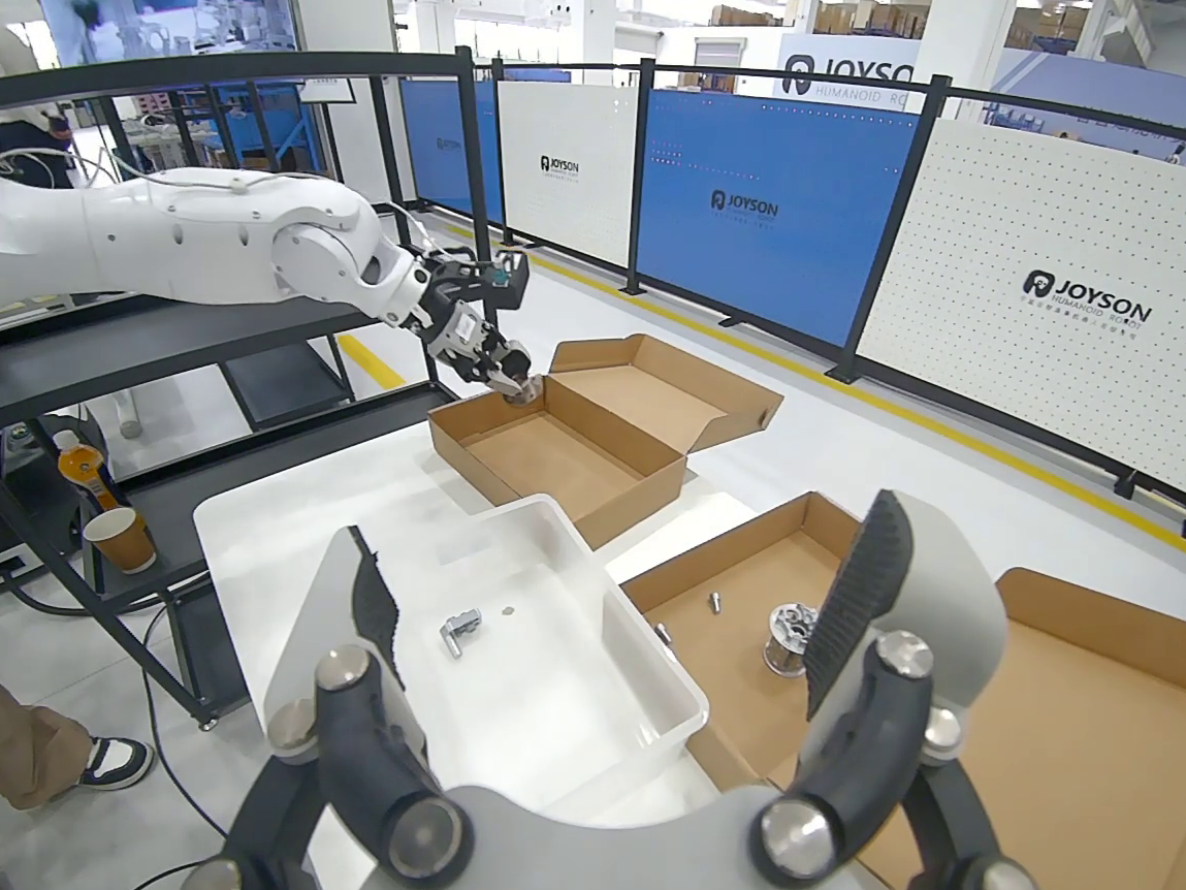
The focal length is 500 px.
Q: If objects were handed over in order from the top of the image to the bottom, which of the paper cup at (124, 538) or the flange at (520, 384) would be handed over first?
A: the flange
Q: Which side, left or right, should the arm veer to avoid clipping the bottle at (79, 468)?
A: right
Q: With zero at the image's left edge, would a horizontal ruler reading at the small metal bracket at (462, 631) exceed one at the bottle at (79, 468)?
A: yes
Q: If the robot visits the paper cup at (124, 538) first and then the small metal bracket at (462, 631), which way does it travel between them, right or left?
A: right
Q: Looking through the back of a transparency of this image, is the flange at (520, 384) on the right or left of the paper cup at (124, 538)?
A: left
